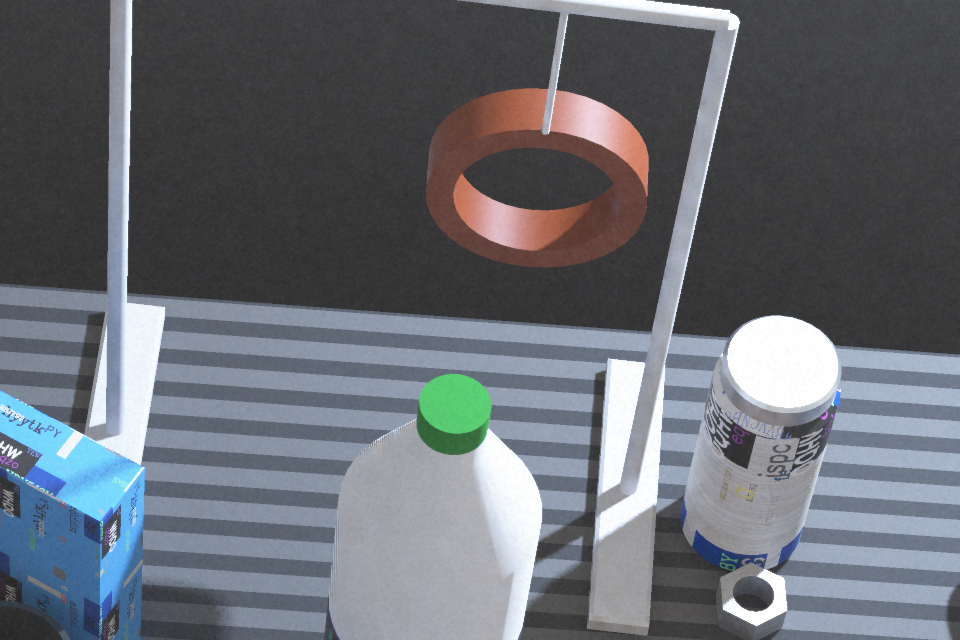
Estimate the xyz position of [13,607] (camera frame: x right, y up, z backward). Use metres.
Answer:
(-0.215, -0.133, -1.723)

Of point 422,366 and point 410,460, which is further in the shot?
point 422,366

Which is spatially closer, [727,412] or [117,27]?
[117,27]

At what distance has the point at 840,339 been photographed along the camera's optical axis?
2356 millimetres

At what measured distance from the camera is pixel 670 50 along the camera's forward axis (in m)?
2.136

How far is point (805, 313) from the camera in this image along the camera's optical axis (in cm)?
233.5

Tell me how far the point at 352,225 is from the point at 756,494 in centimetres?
52.6

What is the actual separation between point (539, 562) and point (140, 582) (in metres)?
0.220

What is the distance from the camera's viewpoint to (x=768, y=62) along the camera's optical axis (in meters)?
2.142

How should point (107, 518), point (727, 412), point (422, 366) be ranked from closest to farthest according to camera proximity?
point (107, 518) < point (727, 412) < point (422, 366)

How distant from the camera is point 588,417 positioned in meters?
1.927

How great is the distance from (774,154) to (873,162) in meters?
0.059

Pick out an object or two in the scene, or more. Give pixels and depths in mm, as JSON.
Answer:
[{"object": "nut", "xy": [758, 587], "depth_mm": 1865}, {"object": "bottle", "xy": [435, 528], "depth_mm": 1568}]

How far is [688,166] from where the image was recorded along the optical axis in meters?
1.676

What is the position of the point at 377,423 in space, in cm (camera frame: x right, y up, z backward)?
(-5.2, -5.3, -191.3)

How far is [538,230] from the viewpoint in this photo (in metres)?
1.745

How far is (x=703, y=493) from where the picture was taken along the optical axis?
1.841 metres

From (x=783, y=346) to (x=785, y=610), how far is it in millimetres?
146
